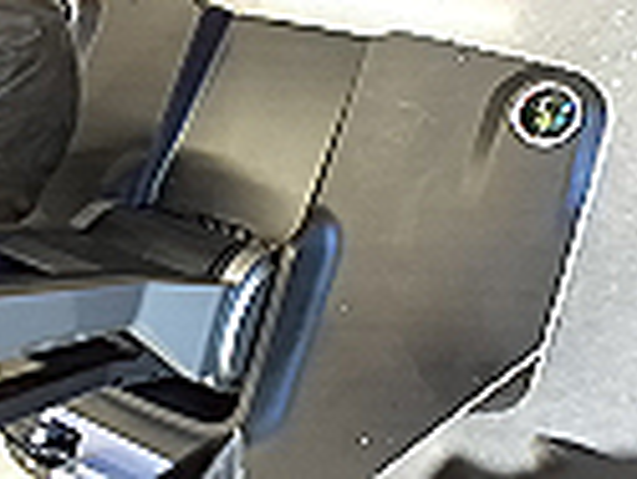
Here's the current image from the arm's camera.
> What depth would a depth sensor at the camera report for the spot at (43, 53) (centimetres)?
About 31.2 cm from the camera.
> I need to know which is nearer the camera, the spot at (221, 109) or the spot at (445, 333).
the spot at (445, 333)
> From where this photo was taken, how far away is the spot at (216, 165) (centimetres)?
Maybe 48.6 cm.
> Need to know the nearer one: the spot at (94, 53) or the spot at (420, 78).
Looks like the spot at (420, 78).
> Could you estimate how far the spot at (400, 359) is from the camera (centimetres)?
Maybe 38.8 cm.
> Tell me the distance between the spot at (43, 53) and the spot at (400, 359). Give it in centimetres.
I get 34.9 cm.
